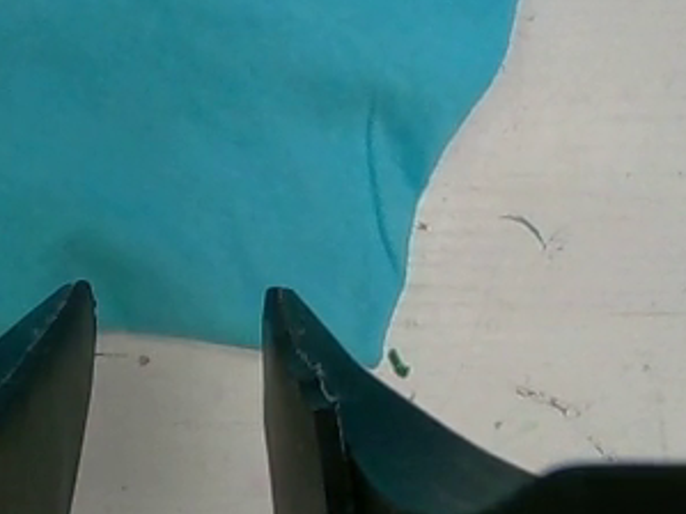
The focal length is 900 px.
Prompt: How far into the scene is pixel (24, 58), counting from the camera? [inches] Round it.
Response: 7 inches

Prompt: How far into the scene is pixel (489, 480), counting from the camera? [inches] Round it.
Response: 3 inches

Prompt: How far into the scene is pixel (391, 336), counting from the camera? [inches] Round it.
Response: 9 inches

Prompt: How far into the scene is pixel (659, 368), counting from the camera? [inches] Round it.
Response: 10 inches

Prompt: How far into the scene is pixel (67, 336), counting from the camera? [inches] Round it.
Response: 5 inches

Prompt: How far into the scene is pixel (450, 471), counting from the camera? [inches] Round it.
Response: 3 inches

